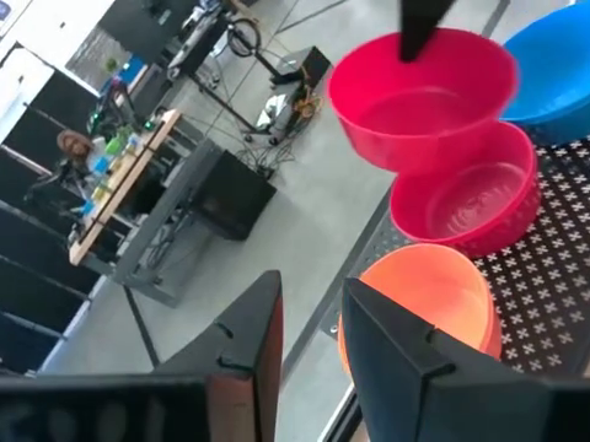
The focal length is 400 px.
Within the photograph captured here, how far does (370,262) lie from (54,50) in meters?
4.122

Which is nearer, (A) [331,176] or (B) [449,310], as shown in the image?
(B) [449,310]

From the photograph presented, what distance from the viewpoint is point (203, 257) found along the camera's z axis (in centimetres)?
312.7

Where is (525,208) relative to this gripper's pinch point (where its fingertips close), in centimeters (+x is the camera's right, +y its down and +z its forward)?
(15.9, -2.9, 18.1)

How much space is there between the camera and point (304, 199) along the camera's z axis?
100.46 inches

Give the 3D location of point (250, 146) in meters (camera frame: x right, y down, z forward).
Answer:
(-0.396, -0.650, 3.483)

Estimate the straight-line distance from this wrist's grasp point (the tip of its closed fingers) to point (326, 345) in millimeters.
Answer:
1728

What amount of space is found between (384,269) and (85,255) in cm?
271.1

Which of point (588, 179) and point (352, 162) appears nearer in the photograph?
point (588, 179)

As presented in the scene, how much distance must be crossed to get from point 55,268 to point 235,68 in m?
2.868

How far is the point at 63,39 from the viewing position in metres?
3.501

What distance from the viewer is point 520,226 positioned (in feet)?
0.989

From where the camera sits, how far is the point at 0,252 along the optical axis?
3.727 m

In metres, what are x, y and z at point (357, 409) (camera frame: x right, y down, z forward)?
(0.074, 0.225, 0.476)

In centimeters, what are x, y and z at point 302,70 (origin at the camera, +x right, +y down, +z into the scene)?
(6.1, -122.3, 324.8)

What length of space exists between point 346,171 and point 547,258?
6.998 feet

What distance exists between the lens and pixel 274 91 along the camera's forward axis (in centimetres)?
356.9

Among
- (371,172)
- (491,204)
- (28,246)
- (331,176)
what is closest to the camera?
(491,204)

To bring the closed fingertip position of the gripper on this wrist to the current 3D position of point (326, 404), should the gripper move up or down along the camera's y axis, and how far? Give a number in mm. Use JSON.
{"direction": "down", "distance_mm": 707}

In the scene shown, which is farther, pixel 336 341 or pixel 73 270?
pixel 73 270

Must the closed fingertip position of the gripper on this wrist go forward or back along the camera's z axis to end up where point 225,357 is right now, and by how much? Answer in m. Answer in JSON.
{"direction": "back", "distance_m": 0.047}

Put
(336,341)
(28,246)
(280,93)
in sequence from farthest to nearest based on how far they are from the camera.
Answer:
(28,246) > (280,93) > (336,341)

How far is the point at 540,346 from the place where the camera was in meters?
0.268

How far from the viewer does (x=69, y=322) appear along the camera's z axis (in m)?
4.197

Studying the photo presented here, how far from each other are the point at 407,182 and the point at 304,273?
5.896 ft

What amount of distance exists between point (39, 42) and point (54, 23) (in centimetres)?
21.3

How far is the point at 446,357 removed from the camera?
0.213 feet
